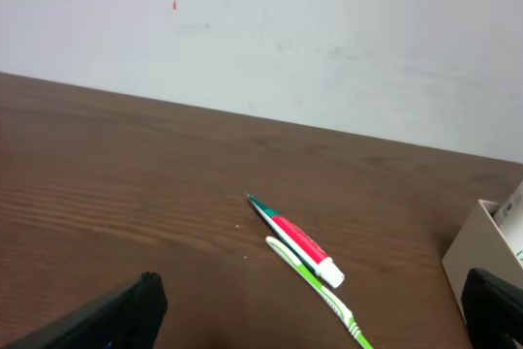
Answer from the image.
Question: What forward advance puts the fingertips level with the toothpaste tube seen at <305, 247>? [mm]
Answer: 181 millimetres.

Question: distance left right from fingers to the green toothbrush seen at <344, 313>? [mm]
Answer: Right by 33 millimetres.

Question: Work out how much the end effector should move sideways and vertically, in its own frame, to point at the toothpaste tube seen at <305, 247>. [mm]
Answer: Left by 1 millimetre / down by 132 millimetres.

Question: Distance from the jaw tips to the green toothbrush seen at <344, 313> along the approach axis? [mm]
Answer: 121 millimetres.

